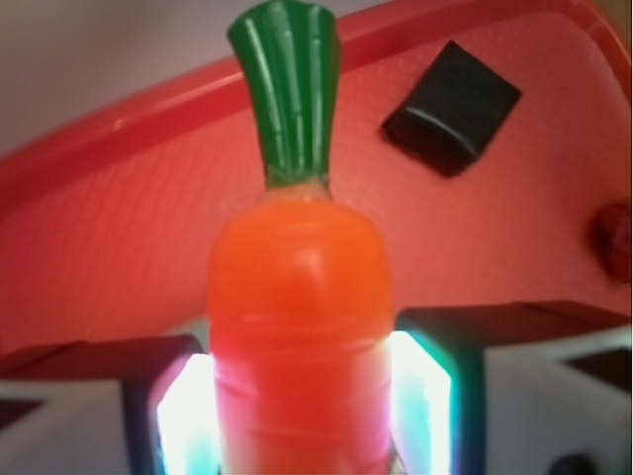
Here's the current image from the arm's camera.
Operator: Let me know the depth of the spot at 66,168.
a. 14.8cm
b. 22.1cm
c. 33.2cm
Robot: a
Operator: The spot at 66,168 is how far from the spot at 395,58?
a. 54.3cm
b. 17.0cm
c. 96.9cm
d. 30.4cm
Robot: b
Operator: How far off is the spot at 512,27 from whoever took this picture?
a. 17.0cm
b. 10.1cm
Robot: a
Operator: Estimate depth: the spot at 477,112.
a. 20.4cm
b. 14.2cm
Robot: b
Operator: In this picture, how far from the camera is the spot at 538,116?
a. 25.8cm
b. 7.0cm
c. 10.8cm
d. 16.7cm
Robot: d
